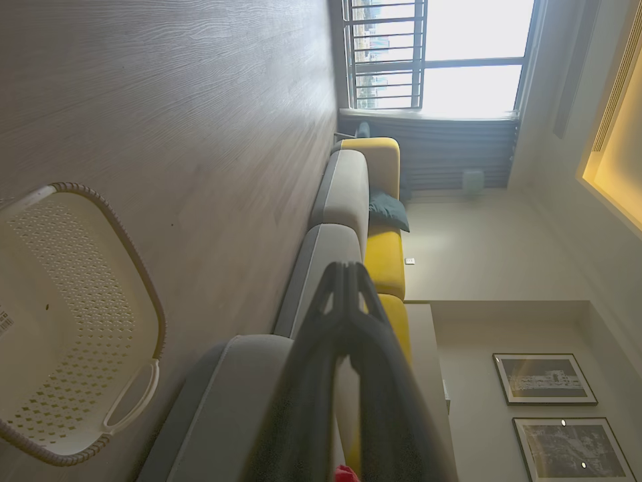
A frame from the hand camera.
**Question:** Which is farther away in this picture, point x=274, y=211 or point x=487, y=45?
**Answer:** point x=487, y=45

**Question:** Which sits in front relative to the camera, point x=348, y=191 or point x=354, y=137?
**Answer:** point x=348, y=191

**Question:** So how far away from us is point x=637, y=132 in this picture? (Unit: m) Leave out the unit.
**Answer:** 2.39

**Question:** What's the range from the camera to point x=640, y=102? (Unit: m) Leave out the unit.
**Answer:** 2.35

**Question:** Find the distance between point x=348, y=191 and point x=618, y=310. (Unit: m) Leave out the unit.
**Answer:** 2.19

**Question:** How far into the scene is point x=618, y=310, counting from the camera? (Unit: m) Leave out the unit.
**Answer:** 2.16

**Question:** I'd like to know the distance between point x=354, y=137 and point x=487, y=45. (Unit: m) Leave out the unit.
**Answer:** 1.81

